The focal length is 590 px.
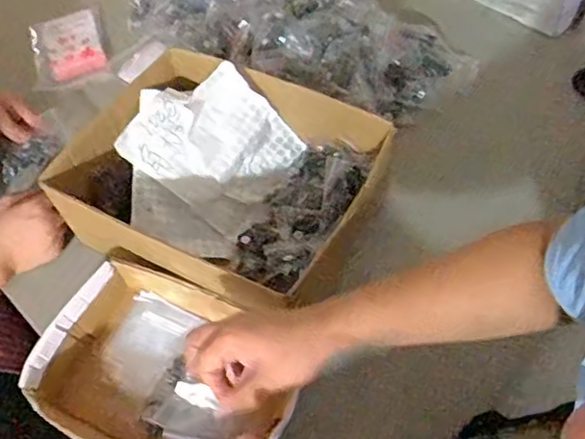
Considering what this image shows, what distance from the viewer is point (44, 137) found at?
32.63 inches

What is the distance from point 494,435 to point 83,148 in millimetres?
531

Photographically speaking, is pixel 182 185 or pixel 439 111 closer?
pixel 182 185

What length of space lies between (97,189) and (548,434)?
1.766 ft

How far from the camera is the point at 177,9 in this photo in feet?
3.149

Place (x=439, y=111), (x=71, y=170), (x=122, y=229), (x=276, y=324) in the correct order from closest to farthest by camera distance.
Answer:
(x=276, y=324) → (x=122, y=229) → (x=71, y=170) → (x=439, y=111)

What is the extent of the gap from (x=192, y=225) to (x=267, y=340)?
27.7 cm

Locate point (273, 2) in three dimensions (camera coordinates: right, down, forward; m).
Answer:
(-0.030, -0.345, 0.936)

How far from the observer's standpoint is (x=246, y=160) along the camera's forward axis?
72.4 cm

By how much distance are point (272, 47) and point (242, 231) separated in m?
0.262

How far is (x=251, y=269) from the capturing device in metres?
0.674

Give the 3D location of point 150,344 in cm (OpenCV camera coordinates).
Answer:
(-15.6, 13.7, 64.8)

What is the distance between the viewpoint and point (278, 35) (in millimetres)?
805

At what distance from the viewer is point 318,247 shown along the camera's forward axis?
585 millimetres

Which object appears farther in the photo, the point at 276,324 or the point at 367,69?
the point at 367,69

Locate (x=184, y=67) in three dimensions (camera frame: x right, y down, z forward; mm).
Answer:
(-137, -192, 748)

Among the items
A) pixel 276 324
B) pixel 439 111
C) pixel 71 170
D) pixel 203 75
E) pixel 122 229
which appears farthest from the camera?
pixel 439 111

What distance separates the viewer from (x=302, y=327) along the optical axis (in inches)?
18.28

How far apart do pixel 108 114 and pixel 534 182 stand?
55.0 centimetres

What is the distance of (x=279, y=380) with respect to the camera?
1.488ft

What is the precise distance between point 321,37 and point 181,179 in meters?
0.288

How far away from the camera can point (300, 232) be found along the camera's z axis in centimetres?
67.2
